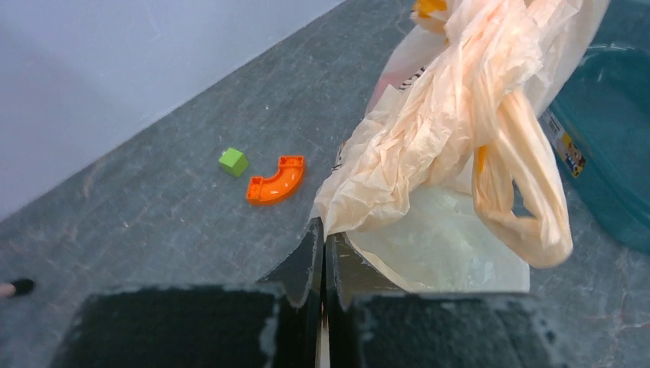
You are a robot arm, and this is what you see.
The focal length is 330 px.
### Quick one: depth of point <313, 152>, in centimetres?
It's about 44.8 cm away.

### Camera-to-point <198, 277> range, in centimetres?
Point <198, 277> sits about 37.4 cm away.

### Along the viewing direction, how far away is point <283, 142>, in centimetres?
It's 46.7 cm away.

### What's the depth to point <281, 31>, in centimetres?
I'd estimate 59.6 cm.

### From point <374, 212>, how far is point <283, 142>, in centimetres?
The distance is about 36.2 cm.

